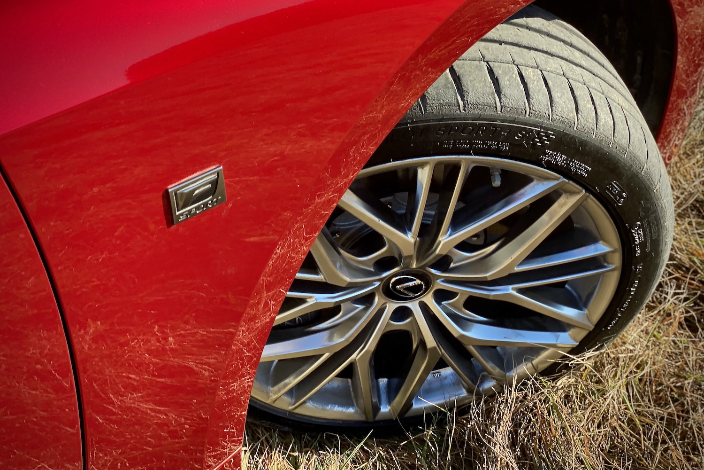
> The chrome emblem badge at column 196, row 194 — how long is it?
Around 6.3 cm, longest side.
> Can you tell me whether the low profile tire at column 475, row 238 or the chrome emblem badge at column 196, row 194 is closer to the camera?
The chrome emblem badge is closest.
